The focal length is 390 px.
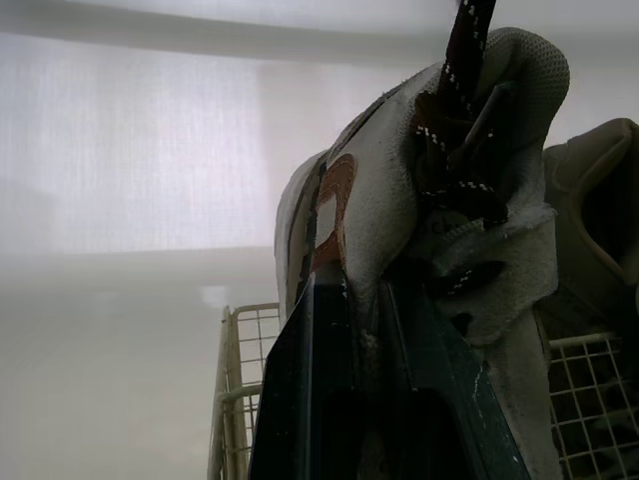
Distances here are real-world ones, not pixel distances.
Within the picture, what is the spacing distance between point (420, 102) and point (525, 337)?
2.15 inches

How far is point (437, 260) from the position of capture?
8.4 centimetres

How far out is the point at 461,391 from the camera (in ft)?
0.20

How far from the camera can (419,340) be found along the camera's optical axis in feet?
0.22

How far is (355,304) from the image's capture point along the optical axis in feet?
0.25

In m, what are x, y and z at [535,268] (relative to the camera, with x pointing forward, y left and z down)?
(0.084, -0.046, 0.007)

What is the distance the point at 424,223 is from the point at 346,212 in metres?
0.02

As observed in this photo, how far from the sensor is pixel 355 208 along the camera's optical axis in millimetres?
82

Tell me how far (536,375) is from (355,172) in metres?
0.06

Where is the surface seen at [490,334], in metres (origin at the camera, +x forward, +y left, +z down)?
(0.084, -0.036, 0.021)

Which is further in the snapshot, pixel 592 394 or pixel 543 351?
pixel 592 394

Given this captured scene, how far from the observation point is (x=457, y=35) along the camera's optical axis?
0.07 m

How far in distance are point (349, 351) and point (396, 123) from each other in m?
0.05

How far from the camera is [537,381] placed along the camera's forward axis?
0.276 feet

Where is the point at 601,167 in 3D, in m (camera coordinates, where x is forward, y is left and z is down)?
(0.204, -0.146, -0.036)

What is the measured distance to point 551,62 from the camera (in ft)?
0.26

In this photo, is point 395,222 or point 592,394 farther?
point 592,394

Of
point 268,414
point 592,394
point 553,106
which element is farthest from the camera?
point 592,394

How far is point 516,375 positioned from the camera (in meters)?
0.08

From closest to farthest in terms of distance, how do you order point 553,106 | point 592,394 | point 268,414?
point 268,414, point 553,106, point 592,394

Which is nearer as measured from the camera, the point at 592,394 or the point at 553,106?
the point at 553,106
